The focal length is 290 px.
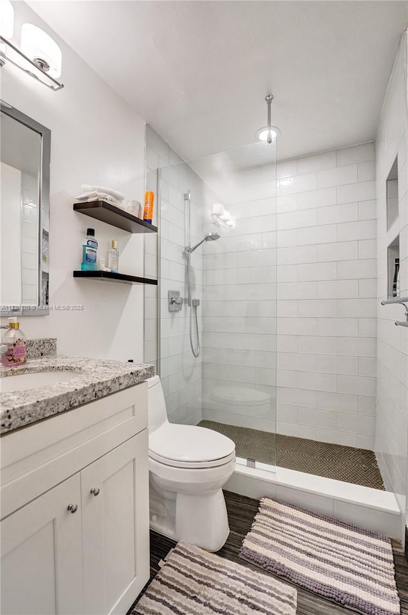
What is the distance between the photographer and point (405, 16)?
1.33 metres

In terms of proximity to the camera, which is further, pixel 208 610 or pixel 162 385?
pixel 162 385

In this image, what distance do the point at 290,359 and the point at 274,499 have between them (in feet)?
3.79

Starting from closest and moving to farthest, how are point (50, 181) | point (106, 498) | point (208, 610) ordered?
point (106, 498) → point (208, 610) → point (50, 181)

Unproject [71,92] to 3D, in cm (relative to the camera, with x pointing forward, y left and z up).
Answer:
(148, 67, 109)

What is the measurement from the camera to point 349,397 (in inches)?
94.6

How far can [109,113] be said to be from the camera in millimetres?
1744

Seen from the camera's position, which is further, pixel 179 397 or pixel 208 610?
pixel 179 397

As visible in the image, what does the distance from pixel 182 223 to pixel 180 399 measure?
1.33 metres

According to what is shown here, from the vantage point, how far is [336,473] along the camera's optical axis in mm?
1960

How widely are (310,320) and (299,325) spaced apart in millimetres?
104

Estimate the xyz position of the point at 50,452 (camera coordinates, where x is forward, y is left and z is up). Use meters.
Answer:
(0.73, 0.39, -0.36)

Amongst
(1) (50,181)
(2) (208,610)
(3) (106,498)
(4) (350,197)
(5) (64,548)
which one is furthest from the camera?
(4) (350,197)

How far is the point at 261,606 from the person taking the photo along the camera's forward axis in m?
1.13

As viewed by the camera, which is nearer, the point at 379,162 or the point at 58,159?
the point at 58,159

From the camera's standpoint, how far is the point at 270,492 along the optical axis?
68.7 inches

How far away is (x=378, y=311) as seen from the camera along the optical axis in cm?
228

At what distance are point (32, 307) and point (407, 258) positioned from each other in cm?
177

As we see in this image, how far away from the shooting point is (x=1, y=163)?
44.7 inches

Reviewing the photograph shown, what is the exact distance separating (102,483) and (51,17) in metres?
1.95

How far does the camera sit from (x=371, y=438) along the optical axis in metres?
2.33

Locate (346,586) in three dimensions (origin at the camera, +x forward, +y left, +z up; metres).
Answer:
(1.22, -0.59, -1.16)

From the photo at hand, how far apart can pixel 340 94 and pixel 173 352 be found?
2.03 metres
